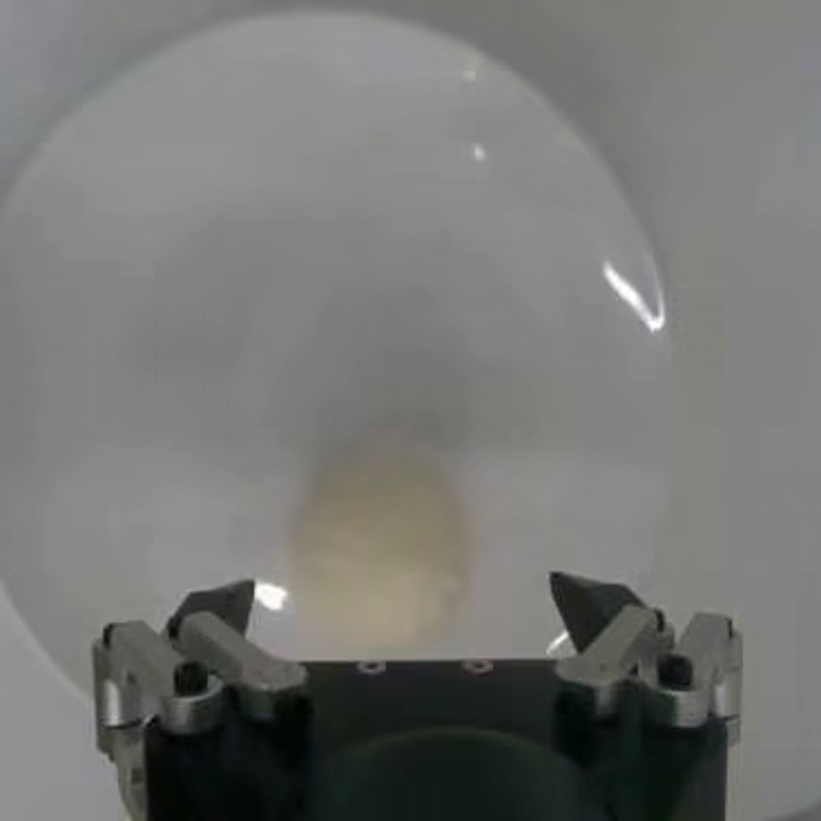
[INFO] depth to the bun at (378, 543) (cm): 33.1
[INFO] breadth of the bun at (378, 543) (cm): 8.6
